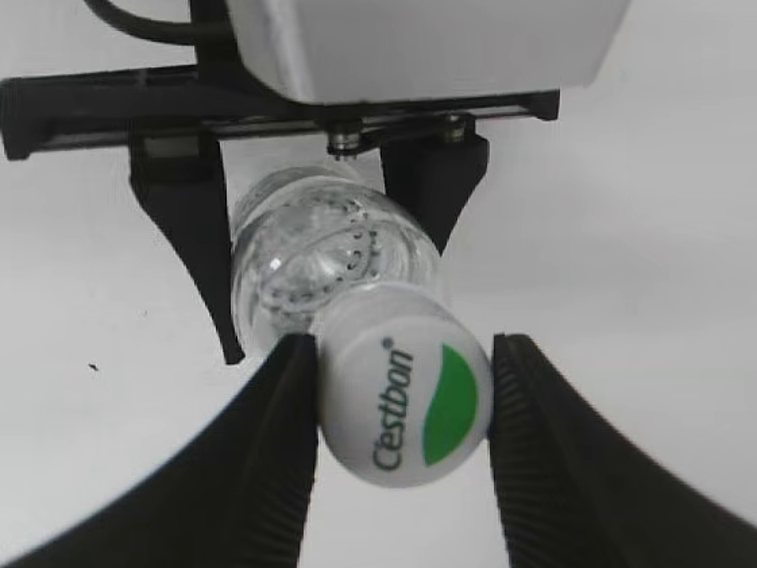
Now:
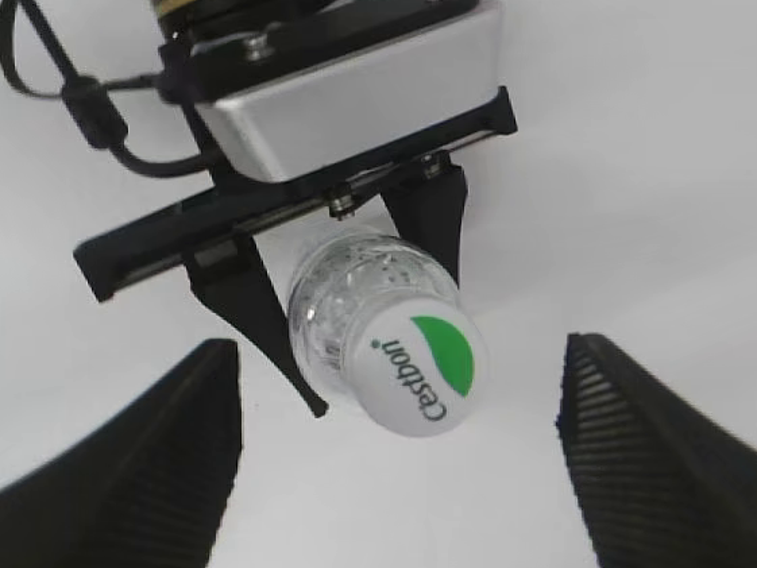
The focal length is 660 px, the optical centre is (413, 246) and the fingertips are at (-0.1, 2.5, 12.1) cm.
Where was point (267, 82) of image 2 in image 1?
out of view
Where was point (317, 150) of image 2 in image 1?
[365, 77]
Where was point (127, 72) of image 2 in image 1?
out of view
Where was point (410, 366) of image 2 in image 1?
[402, 393]
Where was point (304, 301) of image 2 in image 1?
[268, 242]
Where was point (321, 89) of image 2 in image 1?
out of view
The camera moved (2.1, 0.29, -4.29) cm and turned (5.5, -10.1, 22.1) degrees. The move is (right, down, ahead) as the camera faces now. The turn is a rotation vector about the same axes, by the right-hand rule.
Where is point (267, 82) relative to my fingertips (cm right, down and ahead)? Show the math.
In image 1: out of view, so can't triangulate
Depth ≈ 13.8 cm
Right of the camera = (x − centre x) × depth ÷ focal length = (267 − 413) × 13.8 ÷ 660 = -3.1 cm
Down from the camera = (y − centre y) × depth ÷ focal length = (82 − 246) × 13.8 ÷ 660 = -3.4 cm
From the fingertips = (right, down, depth) − fingertips = (-3.1, -3.4, 13.8) − (-0.1, 2.5, 12.1) = (-3.0, -5.9, 1.7) cm
Would closing now pinch that exact spot? no
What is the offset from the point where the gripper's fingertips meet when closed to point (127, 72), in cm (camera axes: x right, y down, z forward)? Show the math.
In image 1: out of view, so can't triangulate
Depth ≈ 28.9 cm
Right of the camera = (x − centre x) × depth ÷ focal length = (127 − 413) × 28.9 ÷ 660 = -12.5 cm
Down from the camera = (y − centre y) × depth ÷ focal length = (72 − 246) × 28.9 ÷ 660 = -7.6 cm
From the fingertips = (right, down, depth) − fingertips = (-12.5, -7.6, 28.9) − (-0.1, 2.5, 12.1) = (-12.4, -10.1, 16.8) cm
Would closing now pinch that exact spot? no
